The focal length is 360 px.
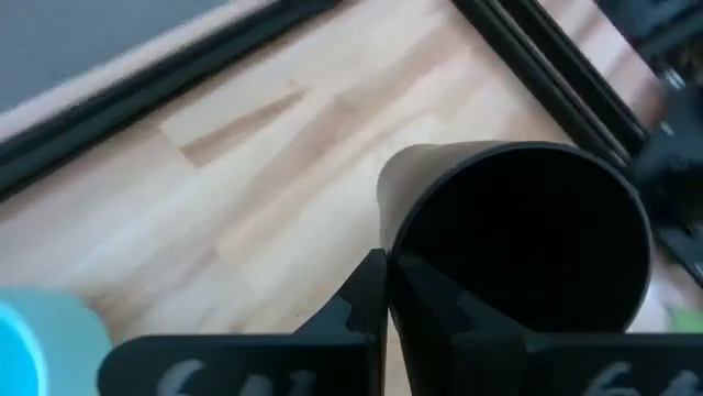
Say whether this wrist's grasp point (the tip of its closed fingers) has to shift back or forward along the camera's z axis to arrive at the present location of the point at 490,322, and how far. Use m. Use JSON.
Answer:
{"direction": "back", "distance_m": 0.048}

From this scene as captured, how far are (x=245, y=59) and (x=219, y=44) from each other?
2.0 centimetres

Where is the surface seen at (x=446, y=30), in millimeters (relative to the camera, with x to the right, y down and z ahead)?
(87, -164, 339)

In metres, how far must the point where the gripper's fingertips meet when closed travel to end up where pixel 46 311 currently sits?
0.14

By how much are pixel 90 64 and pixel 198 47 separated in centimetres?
6.6

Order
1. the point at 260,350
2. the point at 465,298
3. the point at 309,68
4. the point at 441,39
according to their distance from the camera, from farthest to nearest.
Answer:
1. the point at 441,39
2. the point at 309,68
3. the point at 465,298
4. the point at 260,350

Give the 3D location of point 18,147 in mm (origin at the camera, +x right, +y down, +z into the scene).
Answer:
(-189, -30, 198)

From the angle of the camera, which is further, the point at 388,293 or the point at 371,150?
the point at 371,150

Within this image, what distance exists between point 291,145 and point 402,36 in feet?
0.50

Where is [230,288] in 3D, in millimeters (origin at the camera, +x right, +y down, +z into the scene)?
(-80, 56, 228)

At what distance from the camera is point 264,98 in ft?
0.87

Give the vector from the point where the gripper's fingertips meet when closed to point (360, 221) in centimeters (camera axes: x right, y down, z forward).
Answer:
(-0.6, -0.4, 15.7)

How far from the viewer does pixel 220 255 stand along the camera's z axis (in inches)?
9.08

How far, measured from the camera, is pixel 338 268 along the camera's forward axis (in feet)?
0.83

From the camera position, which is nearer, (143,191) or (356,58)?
(143,191)

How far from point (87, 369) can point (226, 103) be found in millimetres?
177

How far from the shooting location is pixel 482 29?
0.35 metres

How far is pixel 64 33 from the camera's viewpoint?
22.5 cm

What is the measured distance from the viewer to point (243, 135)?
0.832ft

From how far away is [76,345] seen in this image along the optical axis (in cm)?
15.2

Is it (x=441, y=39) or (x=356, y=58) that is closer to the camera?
(x=356, y=58)

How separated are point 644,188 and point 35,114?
485 millimetres

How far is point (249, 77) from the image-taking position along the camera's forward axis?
0.870 feet

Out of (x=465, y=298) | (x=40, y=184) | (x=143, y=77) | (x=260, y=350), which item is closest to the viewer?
(x=260, y=350)

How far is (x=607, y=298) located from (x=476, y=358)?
0.09m

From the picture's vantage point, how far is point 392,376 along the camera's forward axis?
0.25 meters

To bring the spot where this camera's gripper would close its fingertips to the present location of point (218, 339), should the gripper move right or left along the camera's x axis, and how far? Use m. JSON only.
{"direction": "left", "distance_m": 0.024}
